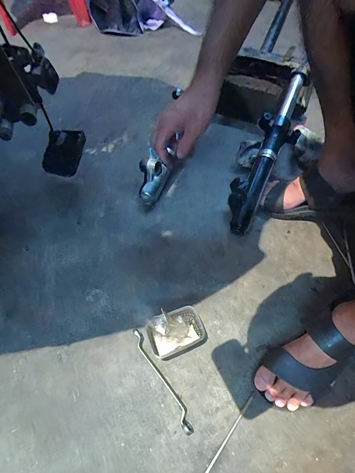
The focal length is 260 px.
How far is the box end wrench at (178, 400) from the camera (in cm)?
44.5
